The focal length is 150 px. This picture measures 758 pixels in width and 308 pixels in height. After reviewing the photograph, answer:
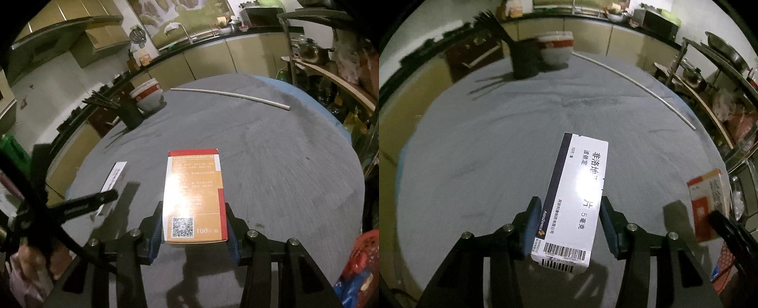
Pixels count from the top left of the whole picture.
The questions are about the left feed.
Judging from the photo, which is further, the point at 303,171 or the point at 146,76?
the point at 146,76

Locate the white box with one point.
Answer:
[114, 180]

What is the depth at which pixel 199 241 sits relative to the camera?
0.280 ft

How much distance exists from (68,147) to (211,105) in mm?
699

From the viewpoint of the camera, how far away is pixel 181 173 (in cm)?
11.2

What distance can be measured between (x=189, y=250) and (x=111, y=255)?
120 mm

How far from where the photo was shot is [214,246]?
152mm

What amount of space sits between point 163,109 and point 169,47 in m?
1.679

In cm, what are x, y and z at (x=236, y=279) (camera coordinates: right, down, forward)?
(4.8, 12.0, 11.6)

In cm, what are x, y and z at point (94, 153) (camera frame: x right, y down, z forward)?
(-42.5, -5.7, 53.3)

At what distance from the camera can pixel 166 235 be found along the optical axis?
0.291 ft

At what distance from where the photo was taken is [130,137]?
44.6 cm

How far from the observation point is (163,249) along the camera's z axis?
0.172 m

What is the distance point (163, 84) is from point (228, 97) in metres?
1.275

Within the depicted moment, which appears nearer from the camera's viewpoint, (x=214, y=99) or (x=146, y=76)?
(x=214, y=99)

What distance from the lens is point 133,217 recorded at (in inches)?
8.98

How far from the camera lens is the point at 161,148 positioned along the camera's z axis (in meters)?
0.325

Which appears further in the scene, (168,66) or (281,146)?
(168,66)
